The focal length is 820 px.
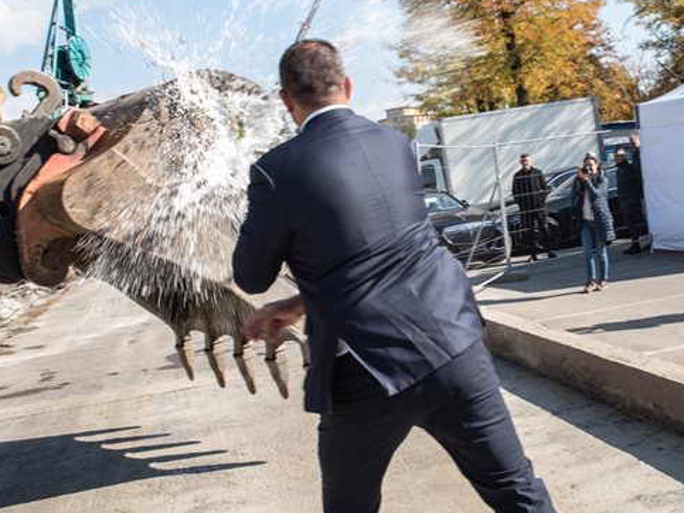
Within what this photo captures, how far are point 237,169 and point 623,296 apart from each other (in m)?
6.42

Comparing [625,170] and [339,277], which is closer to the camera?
[339,277]

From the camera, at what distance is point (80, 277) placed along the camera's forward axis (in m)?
4.86

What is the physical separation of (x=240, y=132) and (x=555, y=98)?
25932 mm

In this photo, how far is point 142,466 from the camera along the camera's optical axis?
191 inches

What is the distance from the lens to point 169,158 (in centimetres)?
421

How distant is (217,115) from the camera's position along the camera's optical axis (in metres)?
4.35

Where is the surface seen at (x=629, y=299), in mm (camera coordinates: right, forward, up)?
(3189, 9284, -482)

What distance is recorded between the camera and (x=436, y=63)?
5709 mm

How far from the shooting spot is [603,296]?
32.2ft

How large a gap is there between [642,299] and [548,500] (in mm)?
7186

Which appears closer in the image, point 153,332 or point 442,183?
point 153,332

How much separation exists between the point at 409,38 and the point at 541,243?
10.3 metres

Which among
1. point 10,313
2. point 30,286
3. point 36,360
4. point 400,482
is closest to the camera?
point 400,482

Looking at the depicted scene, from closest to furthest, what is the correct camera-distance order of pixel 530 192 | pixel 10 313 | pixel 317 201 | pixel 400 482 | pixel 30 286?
1. pixel 317 201
2. pixel 400 482
3. pixel 530 192
4. pixel 10 313
5. pixel 30 286

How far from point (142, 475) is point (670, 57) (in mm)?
28600

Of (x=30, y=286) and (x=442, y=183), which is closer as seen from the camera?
(x=442, y=183)

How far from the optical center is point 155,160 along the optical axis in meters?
4.14

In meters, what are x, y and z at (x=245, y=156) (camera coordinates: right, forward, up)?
(-0.54, 4.56, 0.56)

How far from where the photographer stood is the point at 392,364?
7.77 ft

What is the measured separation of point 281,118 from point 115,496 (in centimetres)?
229

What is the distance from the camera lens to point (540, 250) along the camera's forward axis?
14.9 meters

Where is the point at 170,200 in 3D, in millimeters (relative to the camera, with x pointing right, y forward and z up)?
(-878, 4158, 287)
